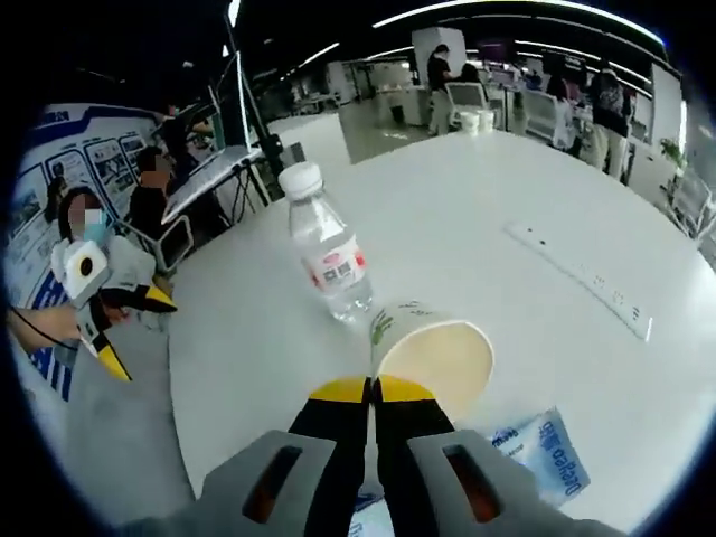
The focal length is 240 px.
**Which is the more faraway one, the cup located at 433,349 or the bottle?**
The bottle.

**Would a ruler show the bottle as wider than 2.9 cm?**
Yes.

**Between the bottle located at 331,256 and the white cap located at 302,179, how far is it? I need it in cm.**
Around 6.6 cm.

